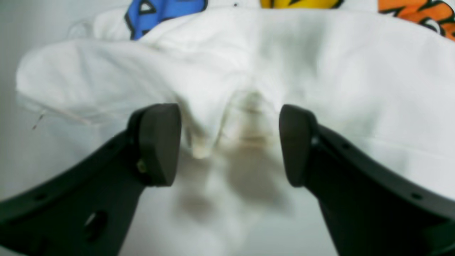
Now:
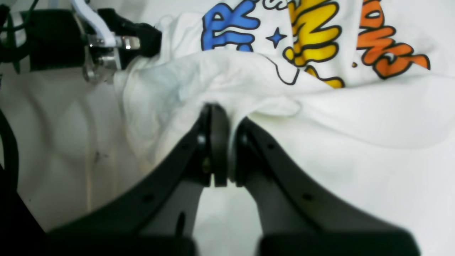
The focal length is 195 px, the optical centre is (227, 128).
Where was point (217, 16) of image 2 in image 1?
[144, 6]
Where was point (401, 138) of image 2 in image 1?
out of view
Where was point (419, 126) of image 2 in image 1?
out of view
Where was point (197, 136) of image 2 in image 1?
on the gripper
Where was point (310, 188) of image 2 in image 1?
on the gripper
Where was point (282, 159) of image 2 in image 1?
on the gripper
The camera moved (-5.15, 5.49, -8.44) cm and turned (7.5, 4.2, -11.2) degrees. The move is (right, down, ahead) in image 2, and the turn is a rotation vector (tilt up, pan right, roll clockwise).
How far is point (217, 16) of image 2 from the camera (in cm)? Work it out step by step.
In image 1: (144, 6)
Lens distortion: small
Corrected for the turn = (144, 6) rotated by (-7.5, -4.2, 11.2) degrees = (156, 22)
Shift in x = 156 - 217 = -61 px
Pixels from centre = 156 - 227 = -71 px
Depth = (focal length * move right - pixels from centre * move ahead) / shift = (195 * (-5.15) - (-71) * (-8.44)) / (-61) = (-1004.25 - 599.24) / (-61) = -1603.49 / (-61) = 26.3 cm
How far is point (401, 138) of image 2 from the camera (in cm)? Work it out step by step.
In image 1: out of view, so can't triangulate
Depth by eye ≈ 17.8 cm
